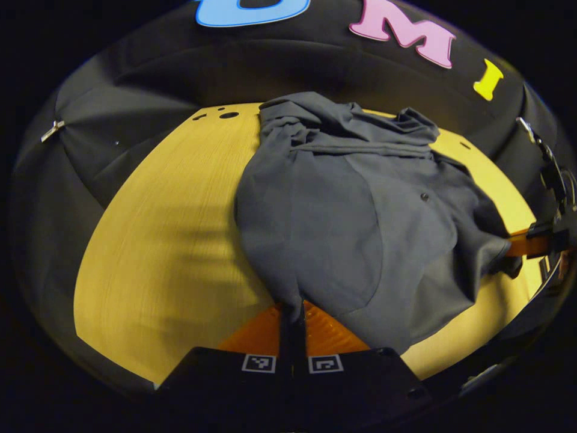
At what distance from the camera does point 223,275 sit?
17.0cm

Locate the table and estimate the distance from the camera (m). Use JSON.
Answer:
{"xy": [168, 240], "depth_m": 0.196}

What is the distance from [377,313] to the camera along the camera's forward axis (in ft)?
0.436

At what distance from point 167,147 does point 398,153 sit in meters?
0.492

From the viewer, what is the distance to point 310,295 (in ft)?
0.484

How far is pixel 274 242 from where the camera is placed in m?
0.179

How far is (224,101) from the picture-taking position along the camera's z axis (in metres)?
0.509

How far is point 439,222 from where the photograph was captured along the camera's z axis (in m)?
0.194

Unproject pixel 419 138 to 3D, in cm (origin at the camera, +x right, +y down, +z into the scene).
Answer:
(29.5, -20.3, 32.7)

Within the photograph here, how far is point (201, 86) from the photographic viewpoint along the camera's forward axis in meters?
0.424

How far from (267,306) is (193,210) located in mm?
163

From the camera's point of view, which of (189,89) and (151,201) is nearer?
(151,201)

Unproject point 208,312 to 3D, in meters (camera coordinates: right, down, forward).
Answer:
(-0.073, 0.098, 0.143)

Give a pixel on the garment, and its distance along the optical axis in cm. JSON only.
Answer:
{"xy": [354, 222], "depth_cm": 20.2}

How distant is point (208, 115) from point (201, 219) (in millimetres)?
454

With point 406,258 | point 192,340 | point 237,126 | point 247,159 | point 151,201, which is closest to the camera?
point 192,340

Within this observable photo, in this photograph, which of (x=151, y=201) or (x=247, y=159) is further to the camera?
(x=247, y=159)

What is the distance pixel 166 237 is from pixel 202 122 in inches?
16.18

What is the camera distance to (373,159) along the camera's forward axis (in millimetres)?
290
